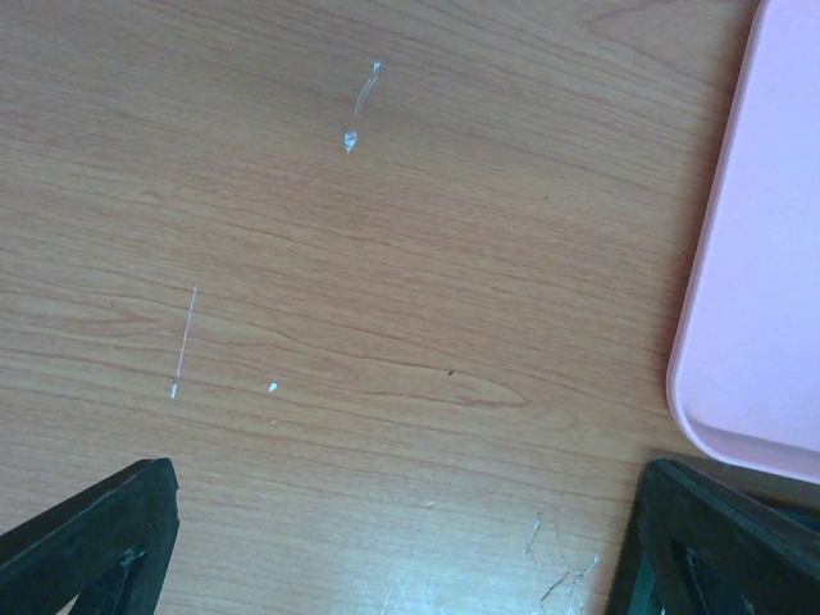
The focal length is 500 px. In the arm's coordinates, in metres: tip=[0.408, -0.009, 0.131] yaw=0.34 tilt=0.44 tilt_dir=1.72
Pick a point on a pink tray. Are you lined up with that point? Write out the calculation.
Pink tray: pixel (745, 368)
Where the gripper would land: (384, 392)
Gap right in the image ≈ 0.160 m
Gap up in the image ≈ 0.008 m
Image right, in the arm's axes = (cos(yaw), sin(yaw)) = (cos(0.34), sin(0.34)) = (0.943, 0.333)
Image up, in the arm's axes = (-sin(yaw), cos(yaw)) = (-0.333, 0.943)
Move = gap right × image right + gap up × image up = 0.160 × (0.943, 0.333) + 0.008 × (-0.333, 0.943) = (0.148, 0.061) m
Goal = tip + move = (0.408, -0.009) + (0.148, 0.061) = (0.556, 0.052) m
Distance to move = √(0.148² + 0.061²) = 0.160 m
Lined up (within 0.02 m)? 0.160 ≥ 0.02, so no
